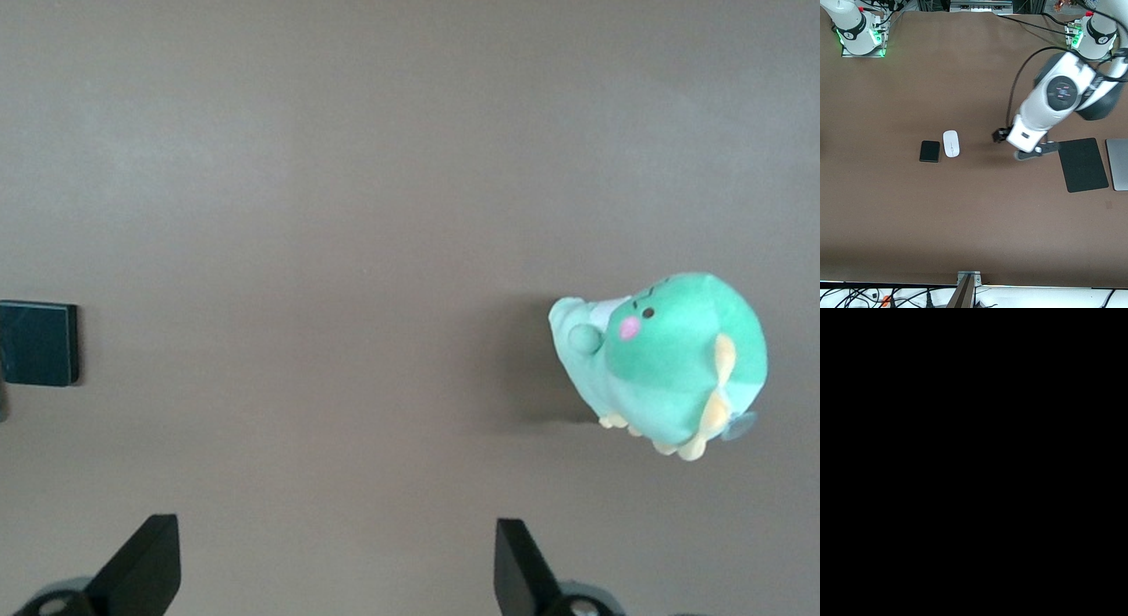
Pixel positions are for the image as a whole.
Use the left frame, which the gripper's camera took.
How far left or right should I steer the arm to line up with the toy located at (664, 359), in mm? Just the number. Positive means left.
-207
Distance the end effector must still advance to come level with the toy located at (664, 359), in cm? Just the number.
20
